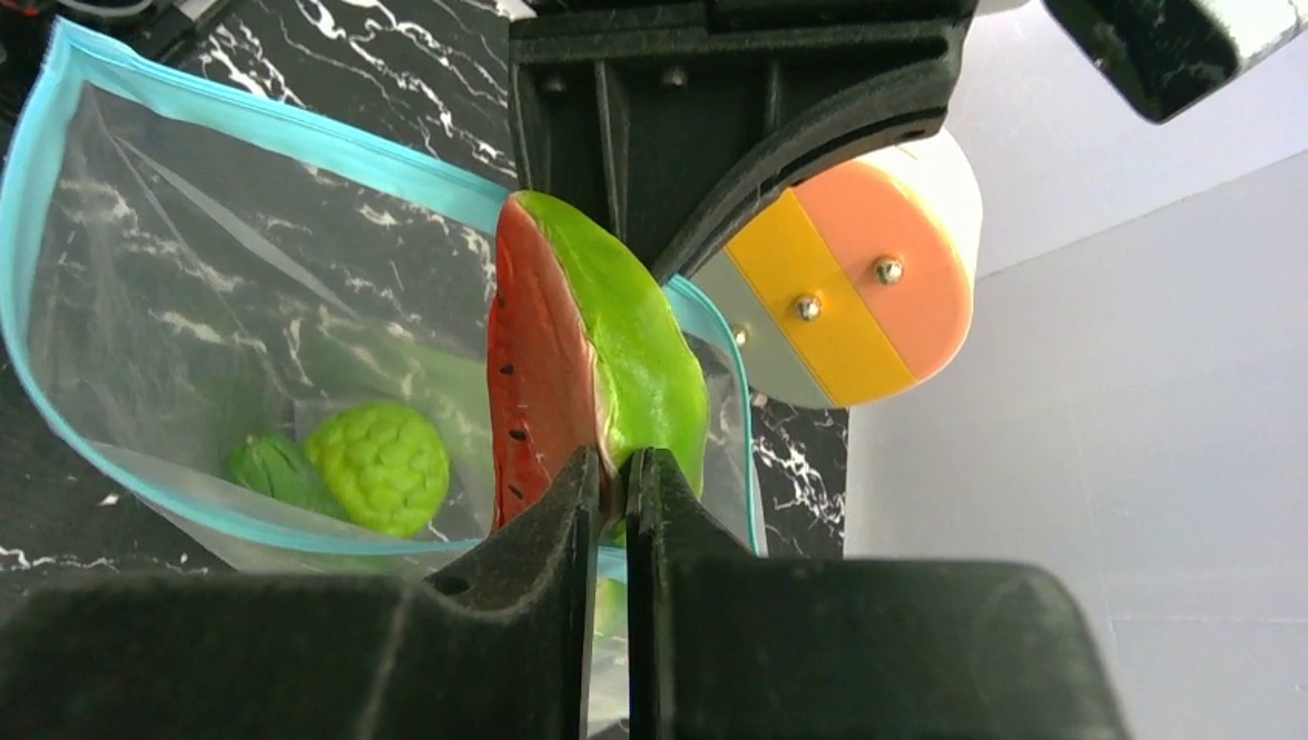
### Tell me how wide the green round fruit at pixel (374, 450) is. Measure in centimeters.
5.9 centimeters

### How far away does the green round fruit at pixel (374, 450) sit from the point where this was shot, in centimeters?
32.1 centimeters

